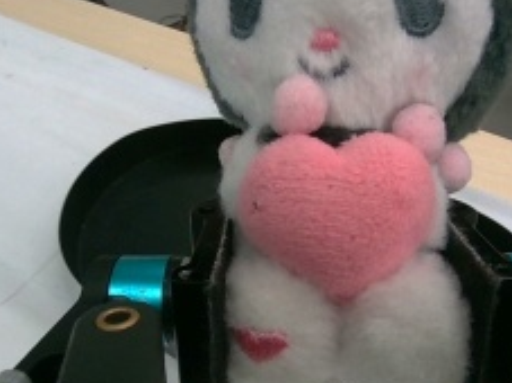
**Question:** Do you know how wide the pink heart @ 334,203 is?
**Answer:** 30 mm

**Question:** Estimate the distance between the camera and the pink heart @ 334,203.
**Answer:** 75 mm

